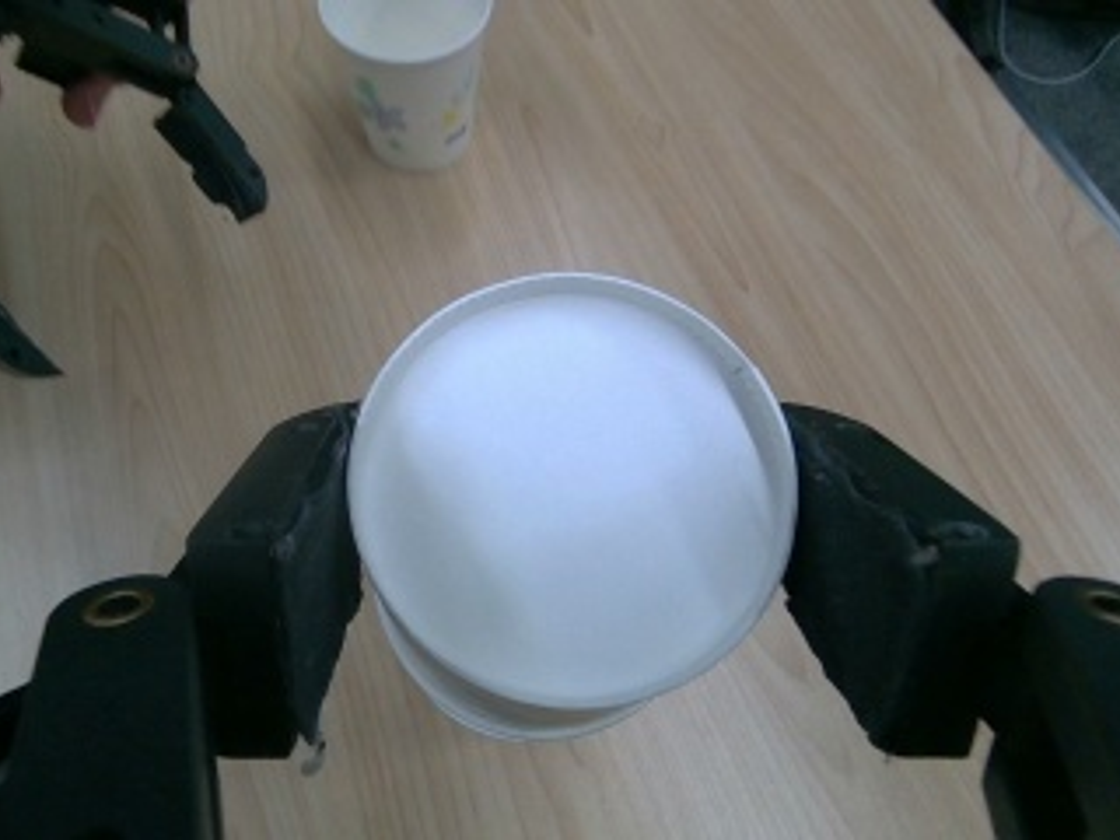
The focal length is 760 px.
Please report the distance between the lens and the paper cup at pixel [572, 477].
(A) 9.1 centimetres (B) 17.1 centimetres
A
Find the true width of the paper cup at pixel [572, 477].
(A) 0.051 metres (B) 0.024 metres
A
